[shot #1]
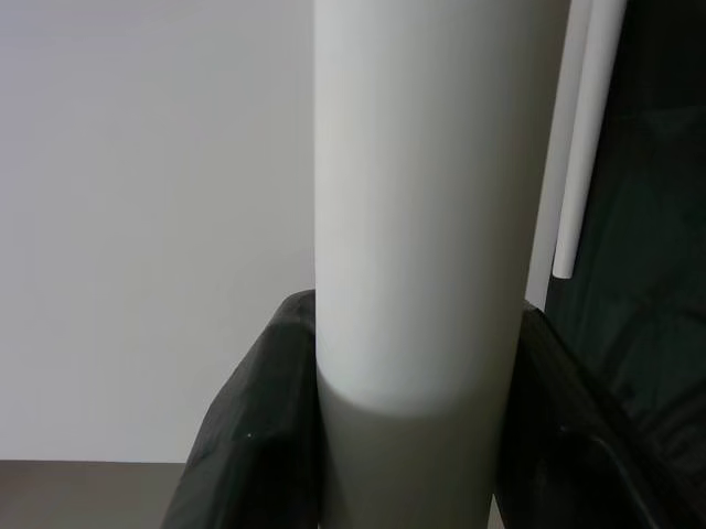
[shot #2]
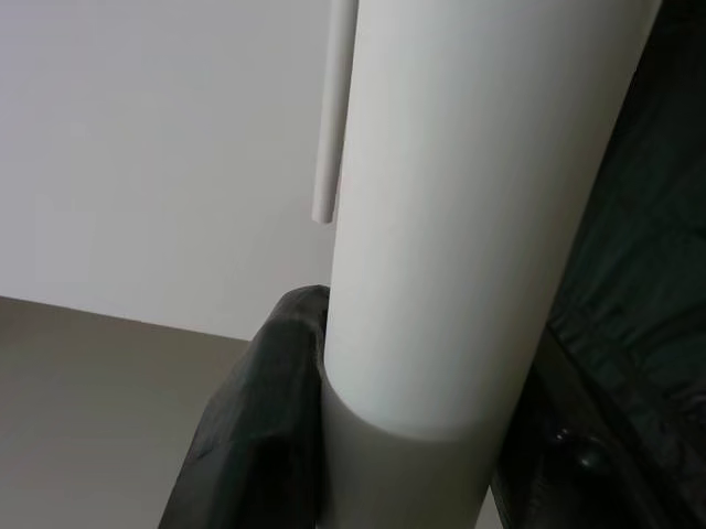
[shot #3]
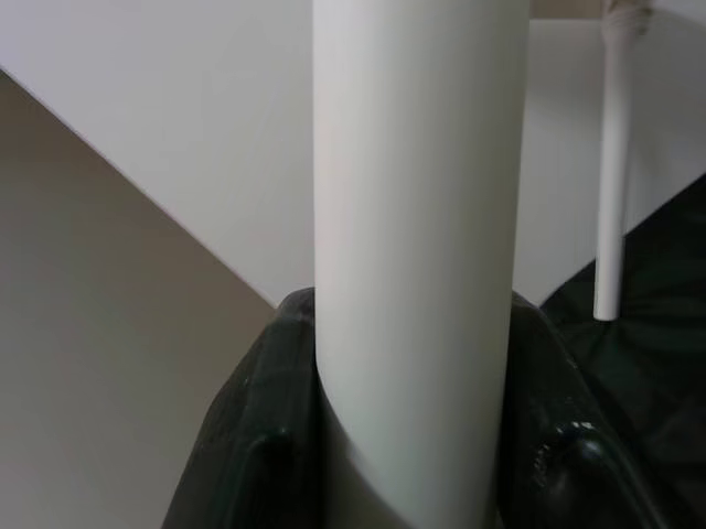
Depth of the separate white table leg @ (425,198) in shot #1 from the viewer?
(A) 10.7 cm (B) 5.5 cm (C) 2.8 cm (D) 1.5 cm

B

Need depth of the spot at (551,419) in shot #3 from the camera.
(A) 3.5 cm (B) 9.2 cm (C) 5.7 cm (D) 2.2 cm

C

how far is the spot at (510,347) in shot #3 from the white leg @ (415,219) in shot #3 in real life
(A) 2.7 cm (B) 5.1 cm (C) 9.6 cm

A

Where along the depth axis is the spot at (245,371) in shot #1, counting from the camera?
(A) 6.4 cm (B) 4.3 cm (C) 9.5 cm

A

